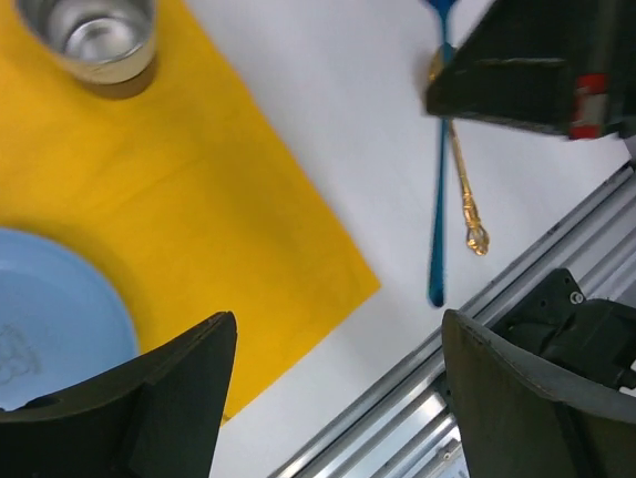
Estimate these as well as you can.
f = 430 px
<question>If the gripper moves 10 cm in the direction it points, is it still short of the metal cup located at (91,40), or not? Write 1 for yes and 0 for no.</question>
<answer>1</answer>
<question>Is the metal cup located at (91,40) sitting left or right of the fingertips?</question>
<answer>left</answer>
